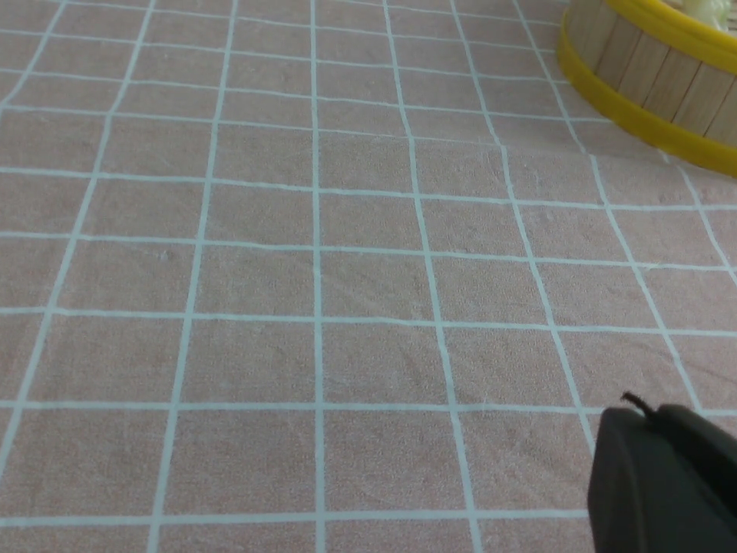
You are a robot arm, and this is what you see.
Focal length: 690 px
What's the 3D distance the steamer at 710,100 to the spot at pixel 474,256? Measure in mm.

160 mm.

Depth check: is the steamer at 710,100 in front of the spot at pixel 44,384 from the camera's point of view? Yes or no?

No.

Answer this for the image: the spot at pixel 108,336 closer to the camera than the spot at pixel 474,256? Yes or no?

Yes.

